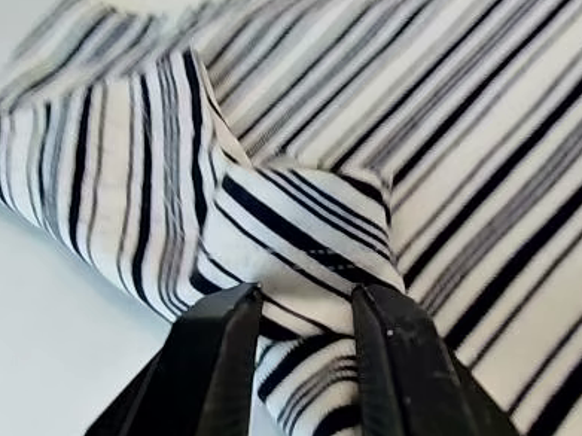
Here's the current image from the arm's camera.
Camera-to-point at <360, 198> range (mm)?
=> 113
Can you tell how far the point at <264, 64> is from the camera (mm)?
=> 185
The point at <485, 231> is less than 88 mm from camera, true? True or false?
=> False
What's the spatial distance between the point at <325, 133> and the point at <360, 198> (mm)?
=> 47
